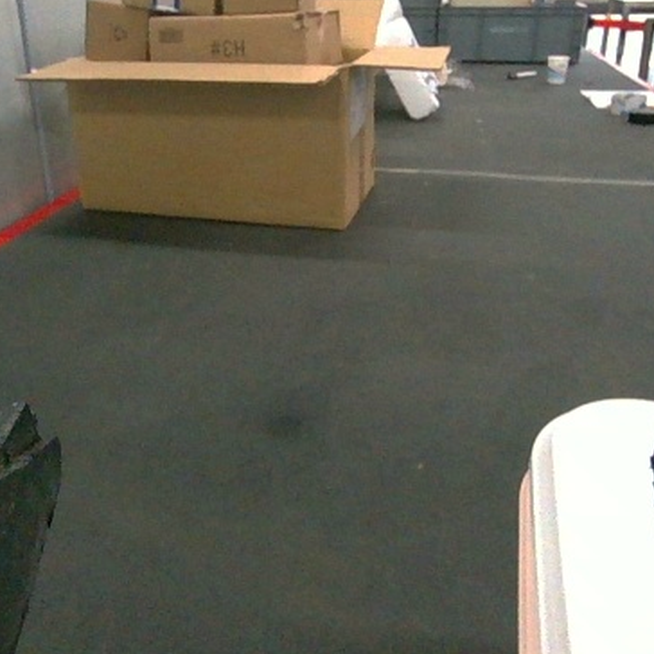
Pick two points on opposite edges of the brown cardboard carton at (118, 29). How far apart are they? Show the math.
Real span ≈ 10.0 cm
Endpoints: (85, 29), (148, 29)
Span in the image = 148 - 85 = 63 px
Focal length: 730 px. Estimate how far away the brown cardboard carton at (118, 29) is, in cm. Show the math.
Depth = focal length · real span / span in the image = 730 · 10.0 / 63 = 115.9 cm
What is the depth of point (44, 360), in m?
0.784
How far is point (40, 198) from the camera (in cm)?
127.2
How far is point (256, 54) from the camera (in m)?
1.087
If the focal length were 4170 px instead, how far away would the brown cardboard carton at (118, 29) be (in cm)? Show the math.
Depth = focal length · real span / span in the image = 4170 · 10.0 / 63 = 661.9 cm
